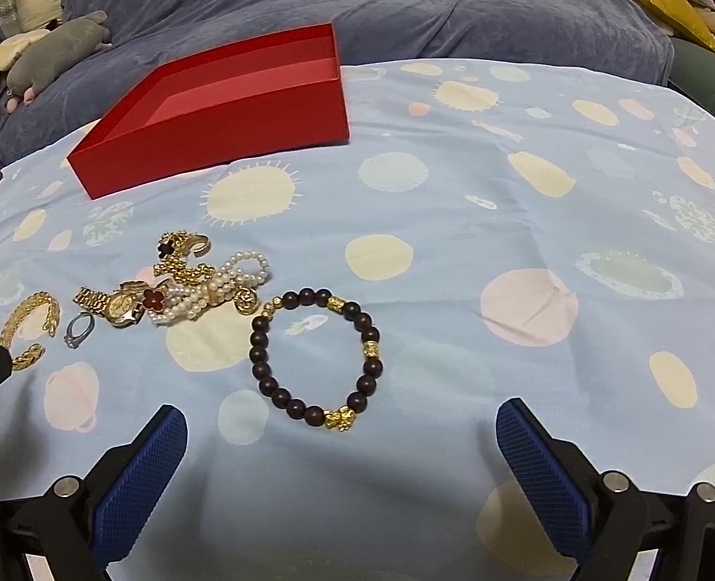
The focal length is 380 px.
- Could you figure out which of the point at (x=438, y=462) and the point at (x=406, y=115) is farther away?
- the point at (x=406, y=115)
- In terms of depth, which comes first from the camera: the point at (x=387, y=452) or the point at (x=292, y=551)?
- the point at (x=292, y=551)
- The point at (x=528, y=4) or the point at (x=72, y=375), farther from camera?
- the point at (x=528, y=4)
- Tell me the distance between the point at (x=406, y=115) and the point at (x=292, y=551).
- 303 millimeters
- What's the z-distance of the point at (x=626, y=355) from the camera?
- 142 millimeters
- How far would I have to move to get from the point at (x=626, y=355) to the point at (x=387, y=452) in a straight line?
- 118 millimeters
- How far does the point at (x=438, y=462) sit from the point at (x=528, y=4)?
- 1042 millimeters
